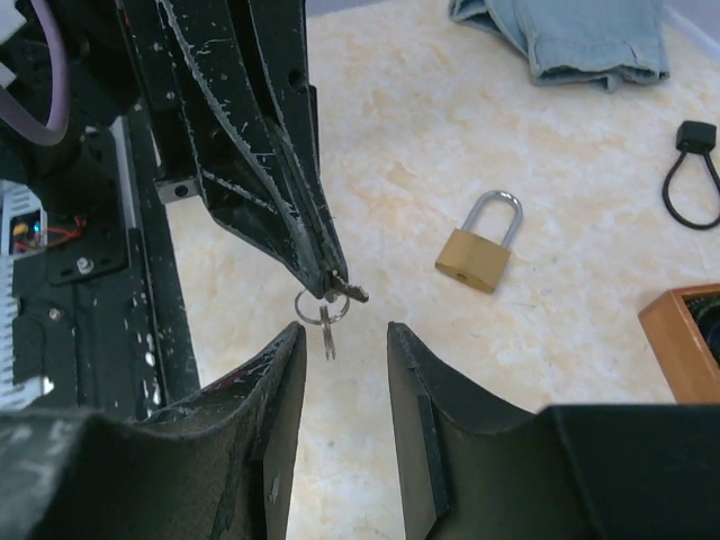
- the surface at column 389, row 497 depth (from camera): 316 mm.
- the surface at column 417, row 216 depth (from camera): 442 mm.
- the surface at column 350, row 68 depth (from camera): 563 mm.
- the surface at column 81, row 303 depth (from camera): 394 mm.
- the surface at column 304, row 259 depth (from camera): 163 mm.
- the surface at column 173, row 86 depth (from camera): 169 mm.
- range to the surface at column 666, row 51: 573 mm.
